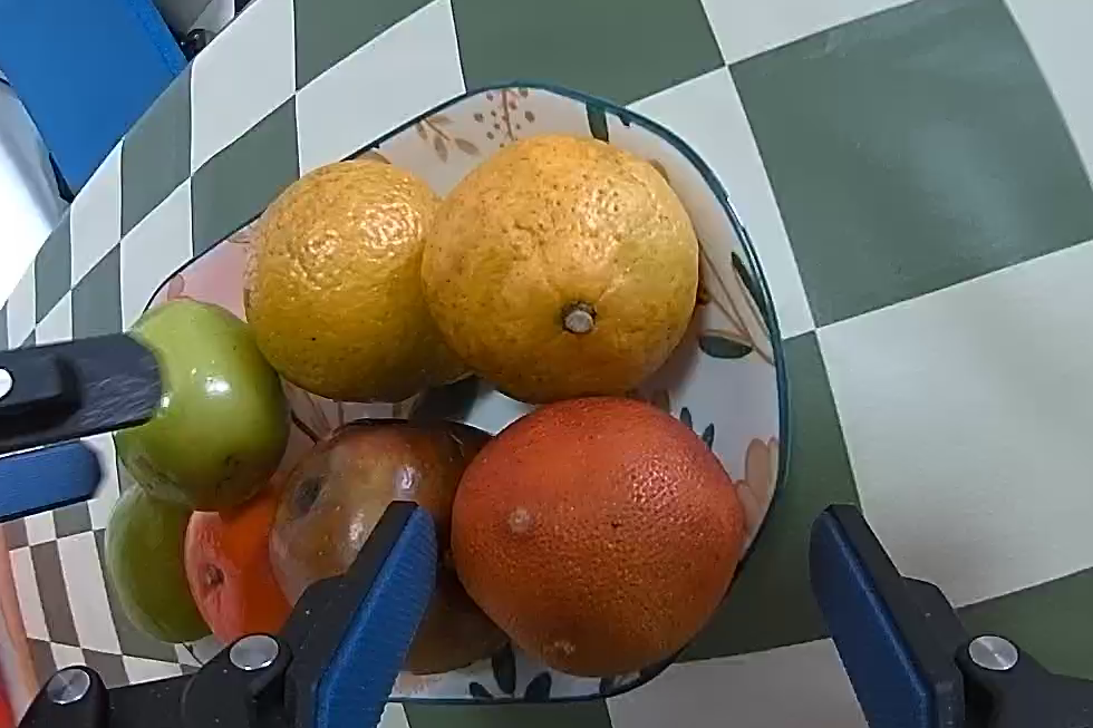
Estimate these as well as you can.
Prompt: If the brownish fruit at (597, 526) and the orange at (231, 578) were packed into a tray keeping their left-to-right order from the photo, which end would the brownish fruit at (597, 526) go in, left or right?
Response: right

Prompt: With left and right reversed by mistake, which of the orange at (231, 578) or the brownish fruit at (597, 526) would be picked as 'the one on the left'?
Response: the brownish fruit

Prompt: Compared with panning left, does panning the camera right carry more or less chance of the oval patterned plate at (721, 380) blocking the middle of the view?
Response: more

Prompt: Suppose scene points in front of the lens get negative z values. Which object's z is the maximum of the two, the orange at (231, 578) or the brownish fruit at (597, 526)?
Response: the brownish fruit

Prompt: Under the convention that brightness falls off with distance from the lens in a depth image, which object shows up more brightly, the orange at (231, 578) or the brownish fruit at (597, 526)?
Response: the brownish fruit

